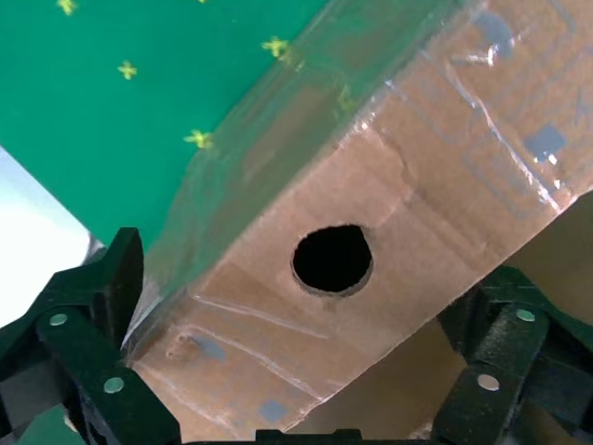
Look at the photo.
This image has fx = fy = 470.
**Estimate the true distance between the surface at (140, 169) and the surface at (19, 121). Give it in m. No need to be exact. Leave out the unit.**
0.10

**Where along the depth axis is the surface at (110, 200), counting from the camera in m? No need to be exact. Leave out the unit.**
0.35

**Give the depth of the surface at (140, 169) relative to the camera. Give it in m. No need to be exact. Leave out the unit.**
0.34

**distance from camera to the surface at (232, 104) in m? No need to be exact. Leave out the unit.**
0.32

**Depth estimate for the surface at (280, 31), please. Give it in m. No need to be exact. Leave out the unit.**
0.31

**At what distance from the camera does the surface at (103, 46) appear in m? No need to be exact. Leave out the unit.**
0.31

